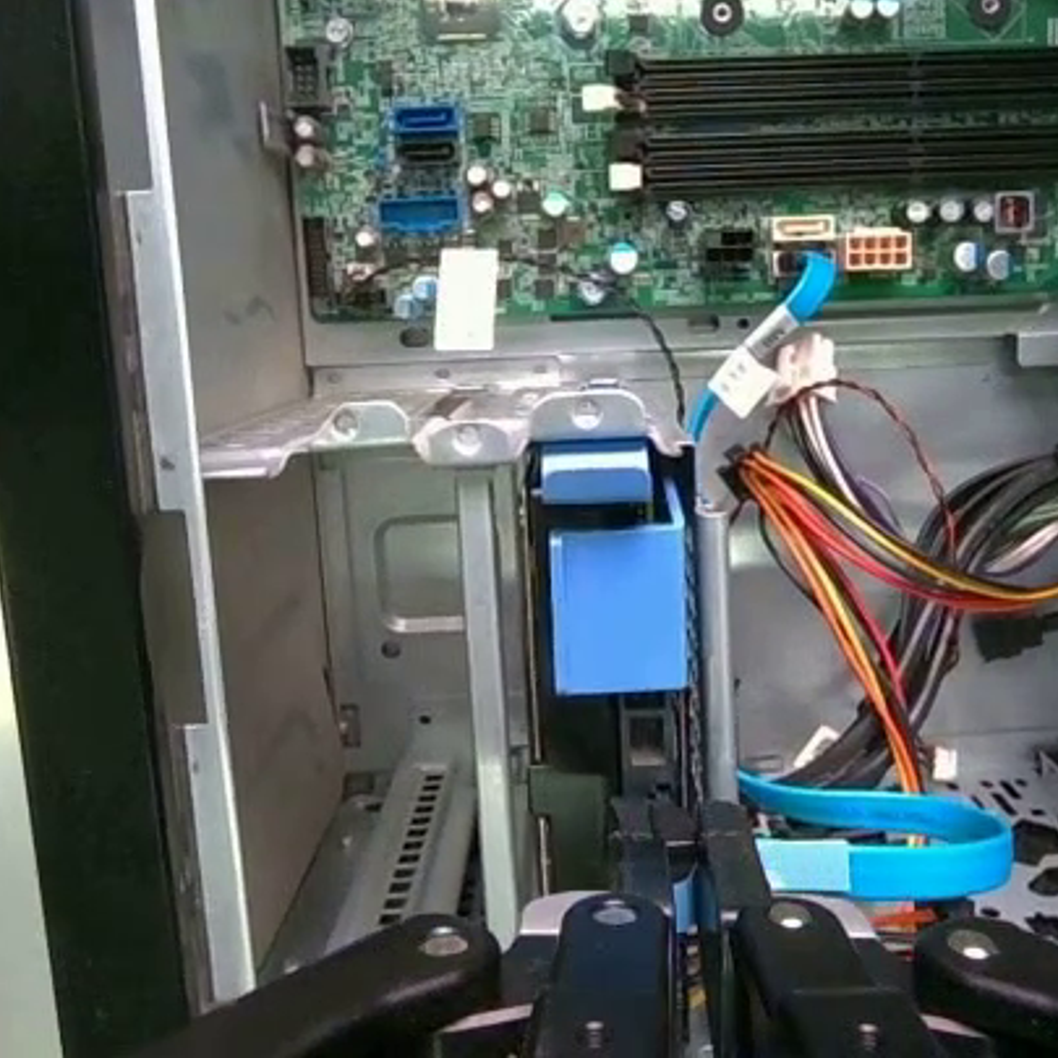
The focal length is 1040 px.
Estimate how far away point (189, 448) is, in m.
0.145
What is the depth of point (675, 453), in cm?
16.3
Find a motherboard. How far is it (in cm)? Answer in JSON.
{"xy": [646, 50], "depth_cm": 28.4}
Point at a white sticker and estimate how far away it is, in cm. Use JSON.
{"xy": [466, 301], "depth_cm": 23.3}
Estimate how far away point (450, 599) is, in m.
0.317
